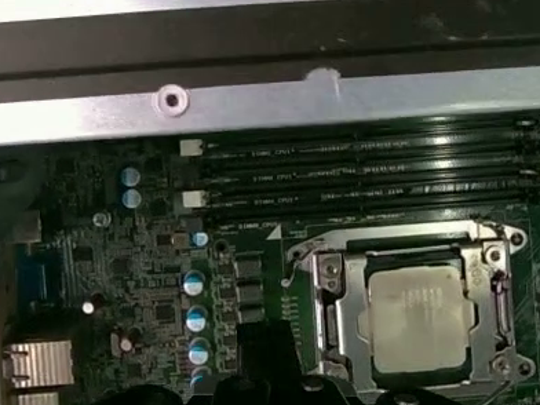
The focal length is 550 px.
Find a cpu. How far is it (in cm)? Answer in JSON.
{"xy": [419, 313], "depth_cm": 22.4}
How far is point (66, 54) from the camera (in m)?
0.081
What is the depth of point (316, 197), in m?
0.231
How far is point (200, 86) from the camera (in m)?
0.082
